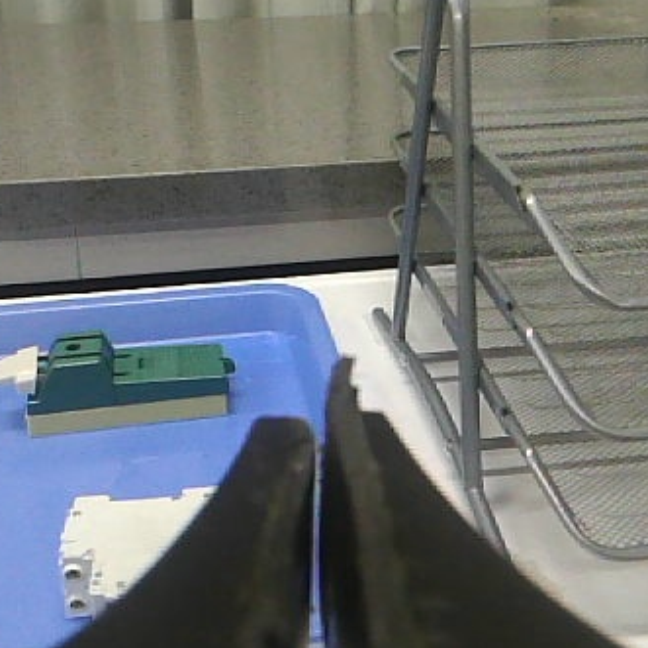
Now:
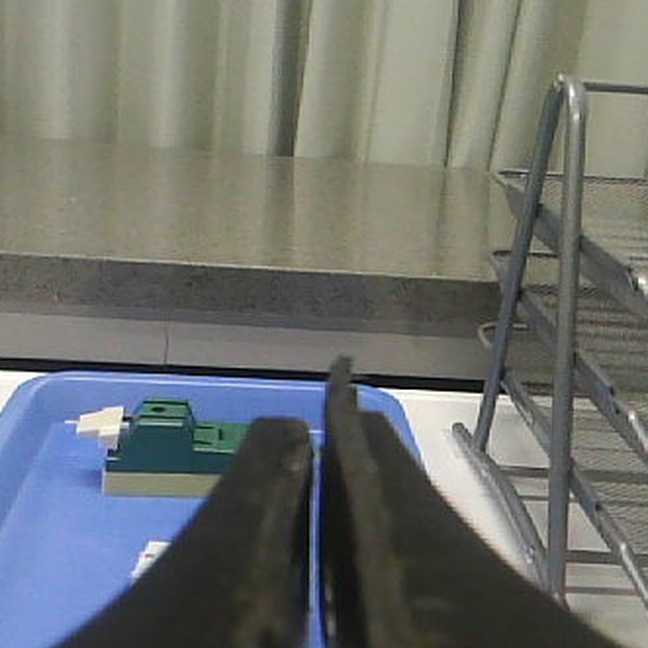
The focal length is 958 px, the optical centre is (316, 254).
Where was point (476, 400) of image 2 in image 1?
[391, 280]
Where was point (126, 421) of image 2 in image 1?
[42, 362]
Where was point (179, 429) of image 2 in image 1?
[96, 366]
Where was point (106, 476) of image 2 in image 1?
[29, 419]
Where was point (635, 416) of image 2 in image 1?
[532, 330]
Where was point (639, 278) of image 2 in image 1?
[527, 199]
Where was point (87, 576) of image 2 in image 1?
[21, 529]
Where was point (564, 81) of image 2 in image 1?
out of view
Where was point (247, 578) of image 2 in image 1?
on the gripper
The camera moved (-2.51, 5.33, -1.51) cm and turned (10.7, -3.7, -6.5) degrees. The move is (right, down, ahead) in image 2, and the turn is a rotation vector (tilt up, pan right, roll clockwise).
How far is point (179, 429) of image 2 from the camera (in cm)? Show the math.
Same point in image 1: (96, 366)
Lens distortion: small
Without the rotation = (96, 366) rotated by (-10.7, 3.7, 6.5) degrees = (131, 527)
Shift in y = 527 − 429 = 98 px
Pixels from centre = 527 − 254 = 273 px
Depth = (focal length × move down − pixels from centre × move ahead) ÷ shift = (958 × 5.33 − 273 × (-1.51)) ÷ 98 = (5106.14 − (-412.23)) ÷ 98 = 5518.37 ÷ 98 = 56.3 cm
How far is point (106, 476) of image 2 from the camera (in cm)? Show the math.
Same point in image 1: (29, 419)
Lens distortion: small
Without the rotation = (29, 419) rotated by (-10.7, 3.7, 6.5) degrees = (56, 574)
Shift in y = 574 − 476 = 98 px
Pixels from centre = 574 − 254 = 320 px
Depth = (focal length × move down − pixels from centre × move ahead) ÷ shift = (958 × 5.33 − 320 × (-1.51)) ÷ 98 = (5106.14 − (-483.2)) ÷ 98 = 5589.34 ÷ 98 = 57.0 cm
